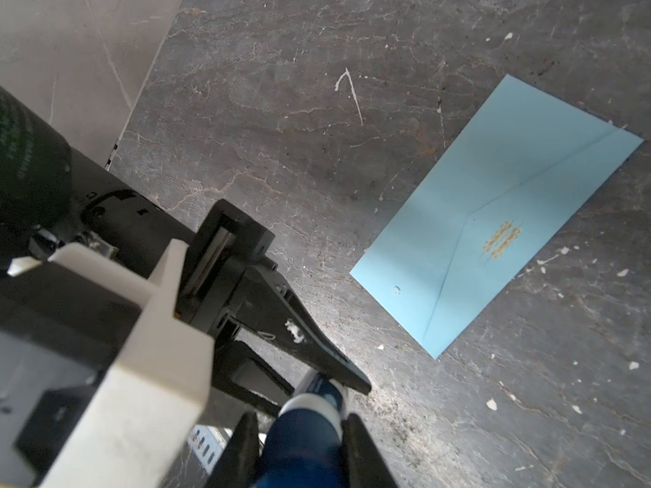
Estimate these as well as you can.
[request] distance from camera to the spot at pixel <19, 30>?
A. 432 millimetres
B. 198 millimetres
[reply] A
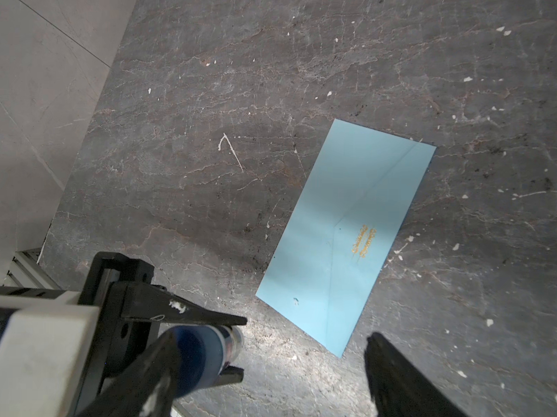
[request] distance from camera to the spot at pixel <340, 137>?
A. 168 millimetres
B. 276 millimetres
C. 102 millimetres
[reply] B
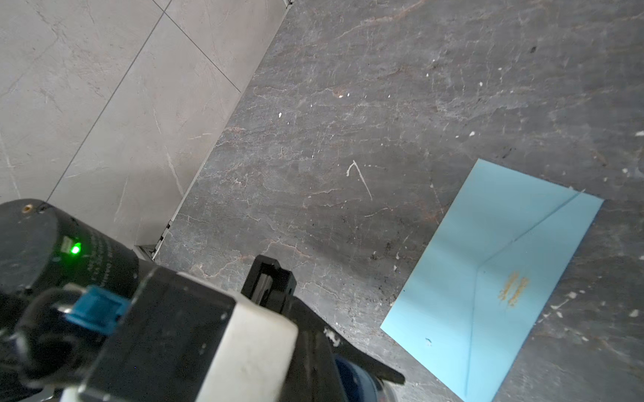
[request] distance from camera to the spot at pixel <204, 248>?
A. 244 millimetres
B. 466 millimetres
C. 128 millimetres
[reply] B
